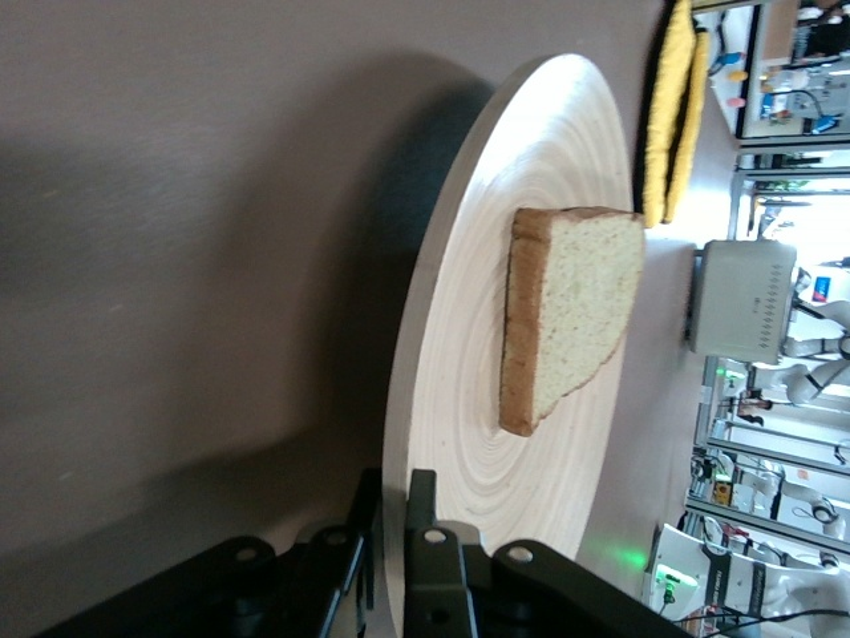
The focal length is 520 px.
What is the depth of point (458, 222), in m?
0.153
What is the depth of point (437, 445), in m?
0.213
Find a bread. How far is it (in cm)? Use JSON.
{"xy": [577, 258], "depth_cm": 26.0}
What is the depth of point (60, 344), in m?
0.114
